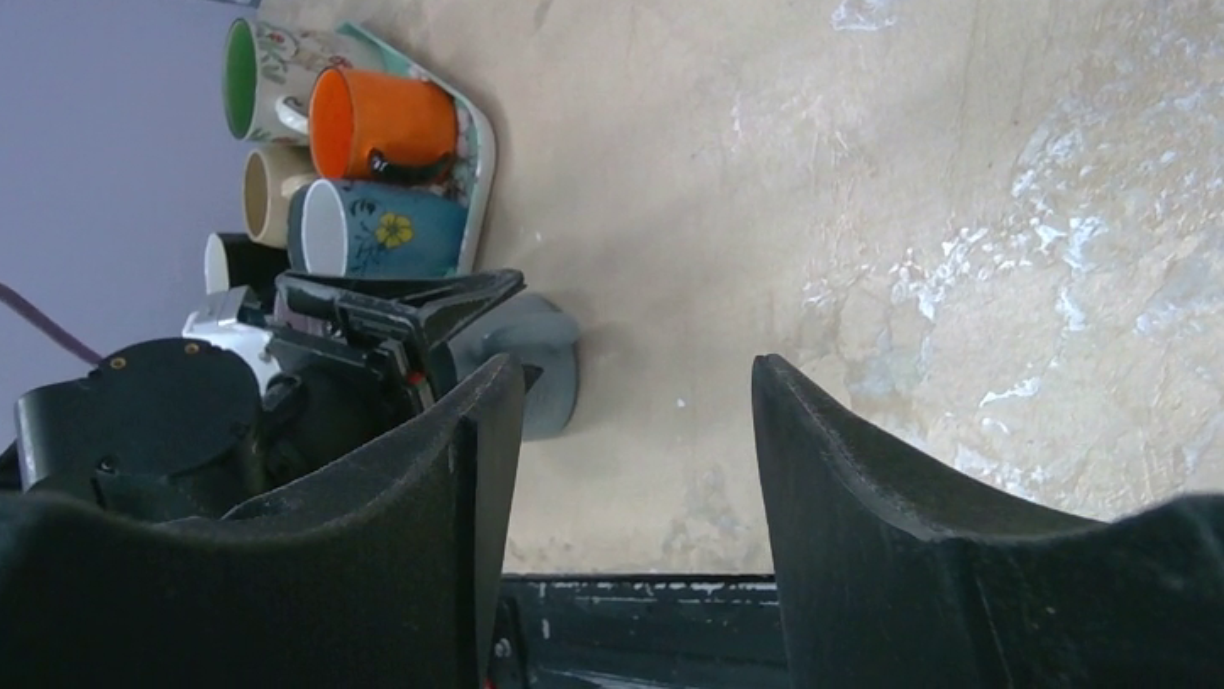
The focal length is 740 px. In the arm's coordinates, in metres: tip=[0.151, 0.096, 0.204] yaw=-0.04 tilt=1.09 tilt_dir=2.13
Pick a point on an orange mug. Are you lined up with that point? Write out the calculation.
Orange mug: at (380, 121)
Spot straight below the gripper: (1020, 306)
Offset right in the picture ~ -0.408 m
Offset up in the picture ~ 0.110 m
Picture right, in the arm's axes = (cos(yaw), sin(yaw)) = (cos(-0.04), sin(-0.04)) = (0.999, -0.040)
Picture up, in the arm's axes = (-sin(yaw), cos(yaw)) = (0.040, 0.999)
Move = offset right * picture right + offset up * picture up = -0.408 * (0.999, -0.040) + 0.110 * (0.040, 0.999) = (-0.403, 0.126) m
Target = tip + move = (0.151, 0.096) + (-0.403, 0.126) = (-0.252, 0.222) m
Length of the move = sqrt((-0.403)**2 + 0.126**2) = 0.422 m
Lined up (within 0.02 m)? 0.422 >= 0.02, so no
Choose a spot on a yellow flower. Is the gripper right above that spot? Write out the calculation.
Yellow flower: at (395, 227)
Spot straight below the gripper: (1020, 306)
Offset right in the picture ~ -0.386 m
Offset up in the picture ~ 0.034 m
Picture right, in the arm's axes = (cos(yaw), sin(yaw)) = (cos(-0.04), sin(-0.04)) = (0.999, -0.040)
Picture up, in the arm's axes = (-sin(yaw), cos(yaw)) = (0.040, 0.999)
Move = offset right * picture right + offset up * picture up = -0.386 * (0.999, -0.040) + 0.034 * (0.040, 0.999) = (-0.384, 0.049) m
Target = tip + move = (0.151, 0.096) + (-0.384, 0.049) = (-0.233, 0.145) m
Length of the move = sqrt((-0.384)**2 + 0.049**2) = 0.387 m
Lined up (within 0.02 m)? 0.387 >= 0.02, so no
